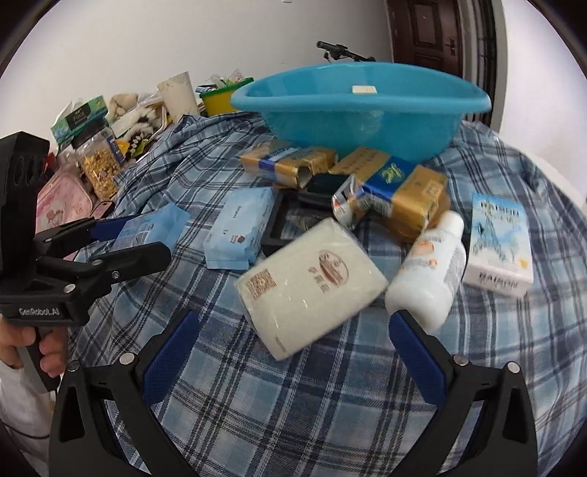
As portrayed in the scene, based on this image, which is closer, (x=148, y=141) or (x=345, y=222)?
(x=345, y=222)

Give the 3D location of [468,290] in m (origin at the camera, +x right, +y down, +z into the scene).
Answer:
(0.124, 0.032, 0.120)

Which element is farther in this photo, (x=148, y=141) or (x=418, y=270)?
(x=148, y=141)

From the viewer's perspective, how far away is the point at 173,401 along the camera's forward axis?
0.366 ft

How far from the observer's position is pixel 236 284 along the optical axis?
0.130 meters

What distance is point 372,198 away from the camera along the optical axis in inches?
6.00

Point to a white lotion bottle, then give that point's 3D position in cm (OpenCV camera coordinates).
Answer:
(429, 272), at (7.2, 1.4, 10.2)

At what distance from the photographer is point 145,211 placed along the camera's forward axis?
0.257 metres

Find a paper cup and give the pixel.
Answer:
(178, 95)

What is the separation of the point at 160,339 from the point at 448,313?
15.9cm

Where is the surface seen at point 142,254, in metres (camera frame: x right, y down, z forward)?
(-0.087, 0.005, 0.111)

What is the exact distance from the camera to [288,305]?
0.378 ft

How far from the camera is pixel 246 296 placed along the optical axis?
12.4 centimetres

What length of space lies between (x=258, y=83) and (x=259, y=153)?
18.5 cm

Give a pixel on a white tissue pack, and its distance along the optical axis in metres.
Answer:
(312, 279), 0.121 metres

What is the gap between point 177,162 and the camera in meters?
0.318

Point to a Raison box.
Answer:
(499, 246)

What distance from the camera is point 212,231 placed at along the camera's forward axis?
17.9 cm

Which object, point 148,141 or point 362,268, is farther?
point 148,141

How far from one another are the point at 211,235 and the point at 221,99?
0.461 meters

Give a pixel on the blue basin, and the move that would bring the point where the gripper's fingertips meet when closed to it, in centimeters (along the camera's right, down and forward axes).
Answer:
(367, 110), offset (5.2, -13.1, 0.2)

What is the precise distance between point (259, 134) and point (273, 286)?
0.310 m
